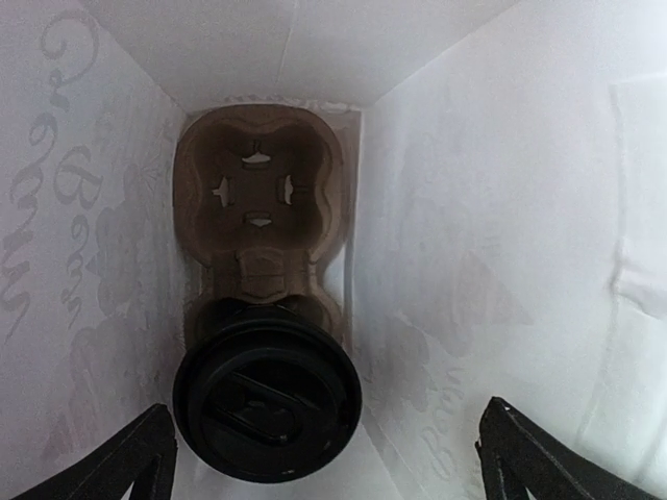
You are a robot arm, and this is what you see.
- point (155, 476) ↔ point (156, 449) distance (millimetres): 9
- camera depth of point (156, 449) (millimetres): 81
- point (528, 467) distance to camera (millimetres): 65
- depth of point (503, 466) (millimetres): 78
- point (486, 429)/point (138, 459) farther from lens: point (486, 429)
